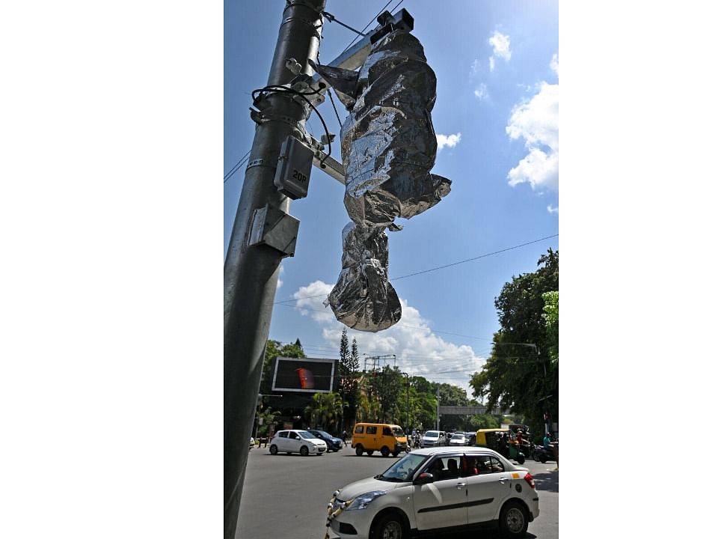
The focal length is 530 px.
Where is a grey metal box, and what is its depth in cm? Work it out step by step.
Pixel: (294, 169)
Edge pixels: (292, 198), (295, 138)
Apparent size = sqrt((295 - 292)^2 + (198 - 138)^2) = 60 px
True size: about 30.6 cm
Distance = focal length * true size / apparent size = 530 * 30.6 / 60 = 270.3 cm
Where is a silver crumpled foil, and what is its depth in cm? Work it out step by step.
Pixel: (381, 169)
Edge pixels: (364, 330), (399, 31)
Apparent size = sqrt((399 - 364)^2 + (330 - 31)^2) = 301 px
True size: about 132.2 cm
Distance = focal length * true size / apparent size = 530 * 132.2 / 301 = 232.8 cm
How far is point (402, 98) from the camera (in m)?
2.317
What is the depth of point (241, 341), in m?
2.712
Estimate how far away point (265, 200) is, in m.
2.789
